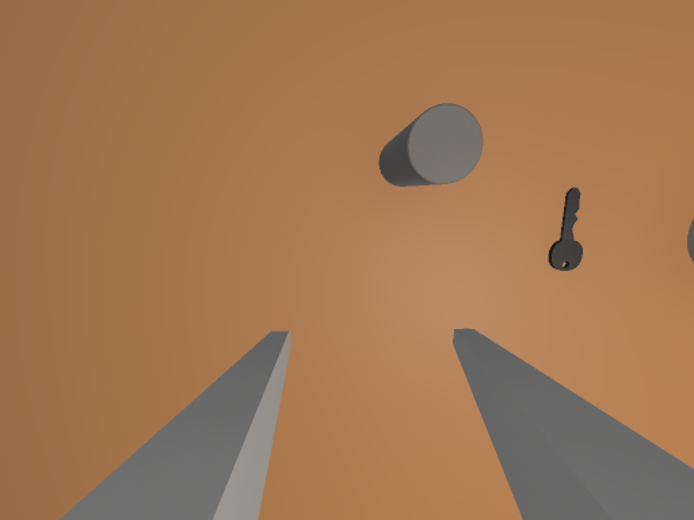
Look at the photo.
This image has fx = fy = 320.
Depth-wise, which is further back, the key at x=567, y=240 or the cylinder at x=434, y=148? The key, it's more distant.
Checking: how far is point x=405, y=267 from my camera right now? I'd say 7 inches.
What's the camera depth reading for point x=96, y=340? Roughly 7 inches.
What is the direct line distance between the cylinder at x=434, y=148 and the key at x=567, y=240? About 5 inches.
